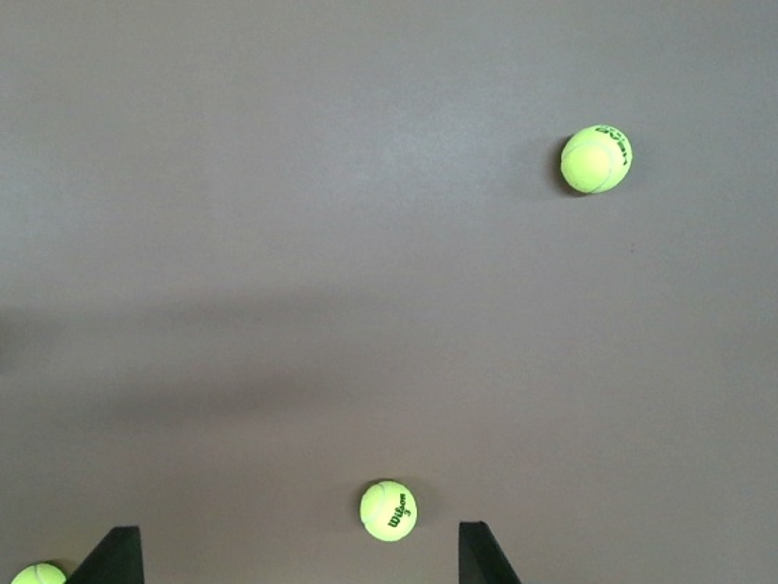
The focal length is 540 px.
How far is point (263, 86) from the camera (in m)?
0.572
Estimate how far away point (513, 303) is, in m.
0.618
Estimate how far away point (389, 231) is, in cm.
60.3
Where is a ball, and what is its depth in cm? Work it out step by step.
Pixel: (598, 156)
Edges: (597, 125), (597, 192)
Size in pixels = 192 - 125 = 67 px
Real size: about 6.4 cm
Depth = focal length * real size / size in pixels = 540 * 6.4 / 67 = 51.6 cm
